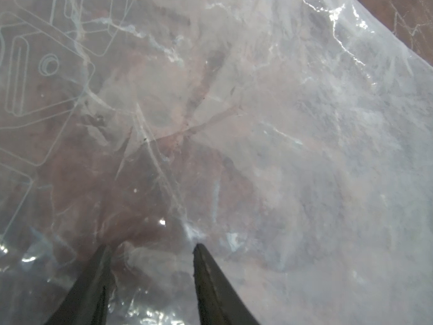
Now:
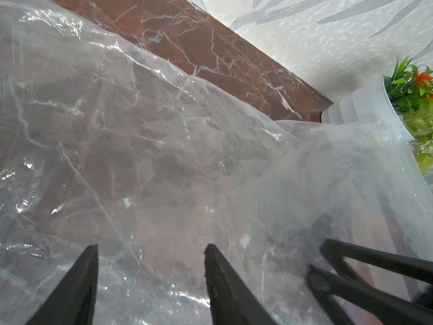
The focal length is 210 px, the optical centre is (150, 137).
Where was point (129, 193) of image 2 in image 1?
[239, 225]
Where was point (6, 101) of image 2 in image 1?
[57, 9]
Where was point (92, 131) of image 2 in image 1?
[192, 98]
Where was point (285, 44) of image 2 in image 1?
out of view
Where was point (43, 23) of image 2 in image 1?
out of view
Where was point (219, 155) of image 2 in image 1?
[382, 183]
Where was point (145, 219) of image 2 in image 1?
[258, 278]
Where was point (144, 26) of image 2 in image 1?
out of view
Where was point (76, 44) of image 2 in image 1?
out of view
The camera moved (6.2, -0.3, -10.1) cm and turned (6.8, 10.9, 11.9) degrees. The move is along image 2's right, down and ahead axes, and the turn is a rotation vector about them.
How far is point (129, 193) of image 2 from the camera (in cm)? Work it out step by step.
Match in image 1: (239, 225)
Lens distortion: small, but non-square pixels can throw off triangulation
Depth by eye ≈ 22.6 cm
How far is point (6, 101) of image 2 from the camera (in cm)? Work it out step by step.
Match in image 1: (57, 9)
Lens distortion: small, but non-square pixels can throw off triangulation
Depth by eye ≈ 20.0 cm
